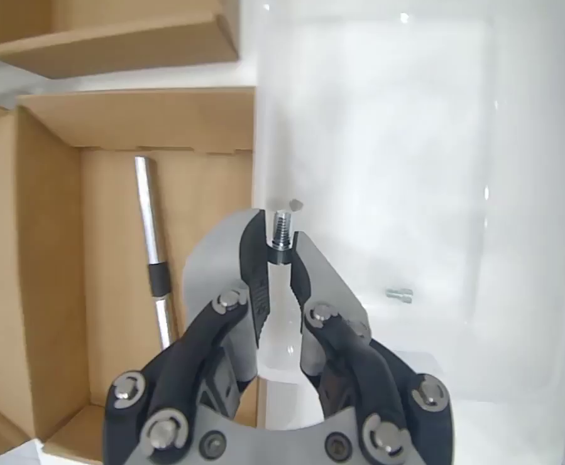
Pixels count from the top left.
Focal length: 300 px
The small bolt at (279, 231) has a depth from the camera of 5 inches.
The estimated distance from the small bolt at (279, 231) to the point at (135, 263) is 9 inches.
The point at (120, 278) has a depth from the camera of 12 inches.
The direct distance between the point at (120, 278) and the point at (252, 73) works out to 10 inches.
